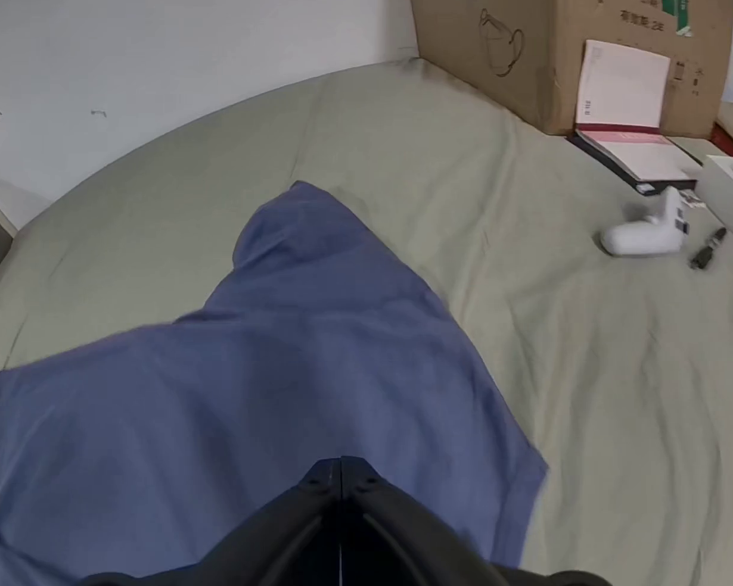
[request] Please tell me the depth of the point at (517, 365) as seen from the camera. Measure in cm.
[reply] 22.3cm.
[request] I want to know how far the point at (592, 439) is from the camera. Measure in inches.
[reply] 7.1in.
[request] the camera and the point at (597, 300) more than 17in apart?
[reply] No.
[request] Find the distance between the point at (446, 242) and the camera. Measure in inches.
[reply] 12.1in.
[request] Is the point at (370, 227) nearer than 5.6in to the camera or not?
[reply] No.
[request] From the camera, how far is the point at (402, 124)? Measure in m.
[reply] 0.493m.
